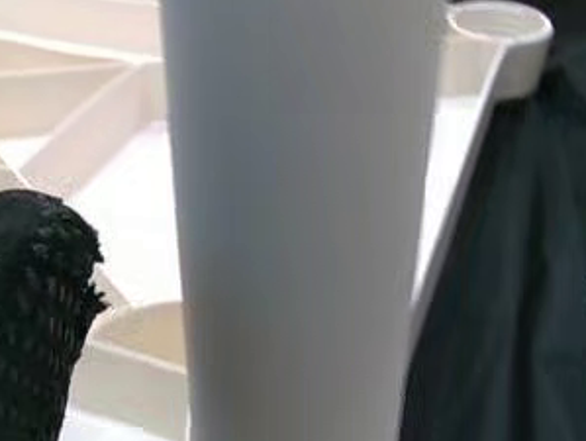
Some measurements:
Input: In this picture, how far from the camera is point [524, 67] (cm)? Tell me briefly.
Output: 40.5 cm.
Input: Find the distance between point [320, 224] and point [293, 195]. Measure in cm. Tell me briefly.
Output: Around 0.6 cm.
Input: In this picture, how far from the camera is point [293, 195] (cm)? Tell me briefly.
Output: About 10.6 cm from the camera.
Input: What's the as-the-crow-flies distance from point [193, 116] to point [22, 312] (cm)? Tell me briefly.
Output: roughly 3.9 cm
Input: Taking depth into account, what's the distance between point [524, 67] and point [392, 179] (cm)? Tell me briefly.
Output: They're about 32.1 cm apart.
Input: I want to know how far point [320, 224] is from the camera. Measure in cm. Tell me briefly.
Output: It's 10.9 cm away.
